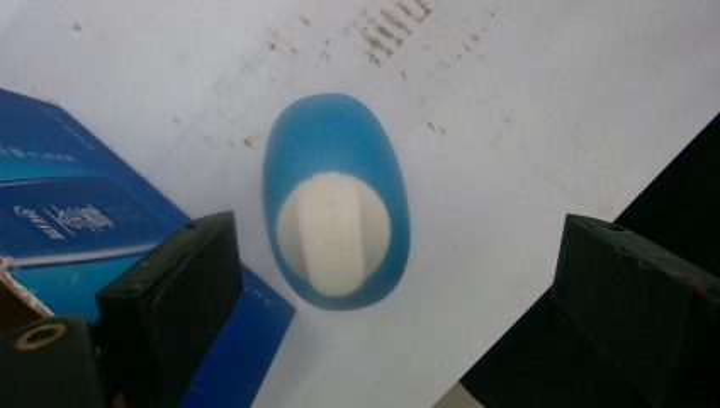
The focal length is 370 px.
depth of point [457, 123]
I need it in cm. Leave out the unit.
29.0
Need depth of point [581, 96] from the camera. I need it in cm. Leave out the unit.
29.0
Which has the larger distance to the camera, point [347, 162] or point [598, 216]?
point [598, 216]
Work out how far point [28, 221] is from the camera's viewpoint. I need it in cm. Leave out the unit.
15.5
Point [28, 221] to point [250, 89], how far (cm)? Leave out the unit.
17.1
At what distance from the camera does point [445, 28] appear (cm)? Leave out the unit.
28.5
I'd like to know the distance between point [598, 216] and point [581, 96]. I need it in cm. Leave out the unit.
9.8
